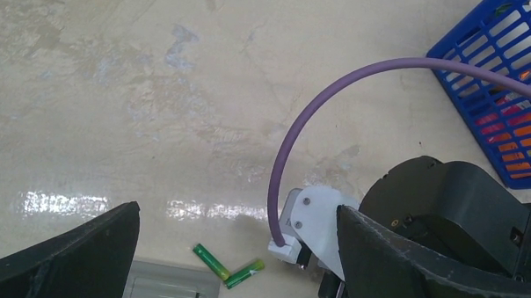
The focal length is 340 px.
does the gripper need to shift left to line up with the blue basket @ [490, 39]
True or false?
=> false
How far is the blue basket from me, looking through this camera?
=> approximately 15.9 inches
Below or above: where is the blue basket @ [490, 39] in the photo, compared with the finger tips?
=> above
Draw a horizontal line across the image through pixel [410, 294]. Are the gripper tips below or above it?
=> above
